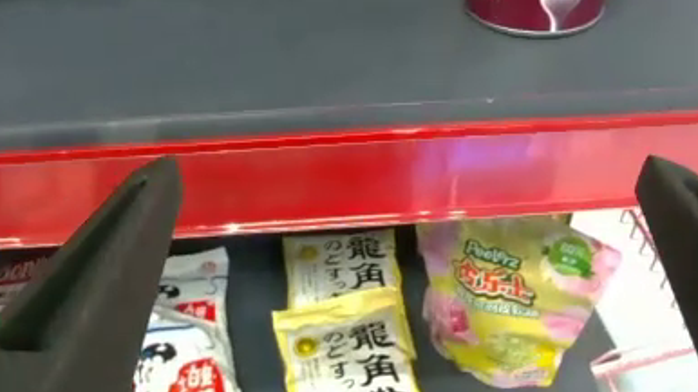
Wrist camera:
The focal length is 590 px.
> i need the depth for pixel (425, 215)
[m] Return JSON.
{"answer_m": 0.251}
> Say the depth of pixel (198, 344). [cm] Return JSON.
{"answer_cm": 59.1}
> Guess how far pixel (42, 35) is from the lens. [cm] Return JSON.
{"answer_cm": 29.0}
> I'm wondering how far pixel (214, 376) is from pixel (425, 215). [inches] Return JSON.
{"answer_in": 15.6}
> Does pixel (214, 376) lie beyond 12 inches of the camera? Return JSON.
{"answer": true}
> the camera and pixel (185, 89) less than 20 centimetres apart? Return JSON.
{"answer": false}
